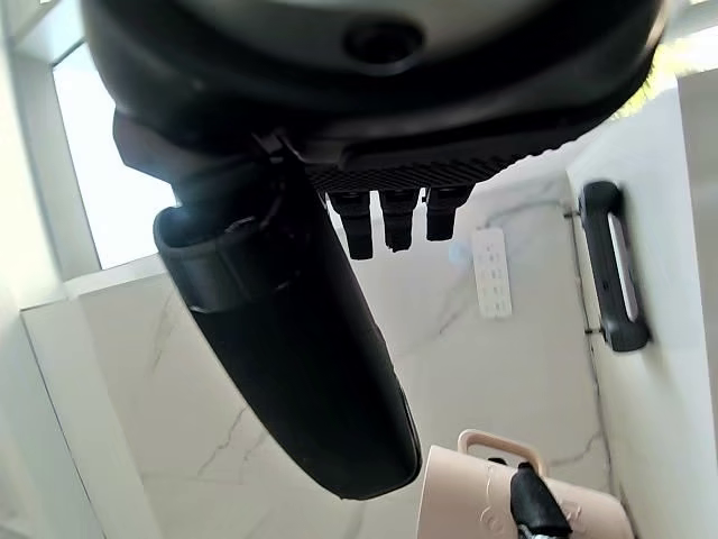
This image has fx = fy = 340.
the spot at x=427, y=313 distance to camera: 83.6 cm
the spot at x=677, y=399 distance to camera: 29.3 cm
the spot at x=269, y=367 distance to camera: 6.9 cm
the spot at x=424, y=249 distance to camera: 82.3 cm
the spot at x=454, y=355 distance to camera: 81.4 cm
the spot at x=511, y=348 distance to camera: 75.1 cm
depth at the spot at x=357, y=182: 7.6 cm
